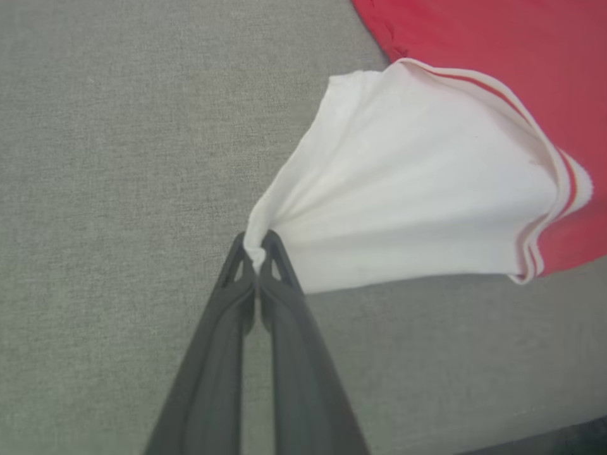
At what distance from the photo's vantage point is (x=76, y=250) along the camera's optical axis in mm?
160

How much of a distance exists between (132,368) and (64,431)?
43 mm

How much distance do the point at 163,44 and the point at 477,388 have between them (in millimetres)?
306

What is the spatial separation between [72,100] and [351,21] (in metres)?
0.220

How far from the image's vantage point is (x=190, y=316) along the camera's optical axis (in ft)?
0.528

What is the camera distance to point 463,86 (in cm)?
20.3

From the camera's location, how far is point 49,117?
18.3 centimetres

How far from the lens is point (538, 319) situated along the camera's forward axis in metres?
0.195

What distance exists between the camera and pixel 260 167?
189 millimetres

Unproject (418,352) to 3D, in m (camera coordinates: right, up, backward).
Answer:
(0.063, -0.070, -0.180)

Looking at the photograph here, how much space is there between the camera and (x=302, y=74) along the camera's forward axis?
218 millimetres

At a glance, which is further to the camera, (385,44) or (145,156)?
(385,44)

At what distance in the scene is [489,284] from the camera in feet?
0.642

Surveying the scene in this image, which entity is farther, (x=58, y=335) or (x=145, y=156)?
(x=145, y=156)

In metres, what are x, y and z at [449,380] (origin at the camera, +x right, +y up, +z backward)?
(0.080, -0.084, -0.180)

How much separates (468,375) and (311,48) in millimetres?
238

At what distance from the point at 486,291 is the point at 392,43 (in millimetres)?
185

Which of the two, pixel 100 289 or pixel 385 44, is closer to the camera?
pixel 100 289

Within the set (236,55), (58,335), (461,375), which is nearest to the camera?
(58,335)

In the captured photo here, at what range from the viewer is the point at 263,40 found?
0.227 metres

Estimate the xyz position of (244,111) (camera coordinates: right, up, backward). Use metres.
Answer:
(-0.040, 0.078, -0.201)

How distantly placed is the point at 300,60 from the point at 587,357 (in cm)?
26.2

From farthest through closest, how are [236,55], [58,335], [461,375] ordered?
[236,55]
[461,375]
[58,335]
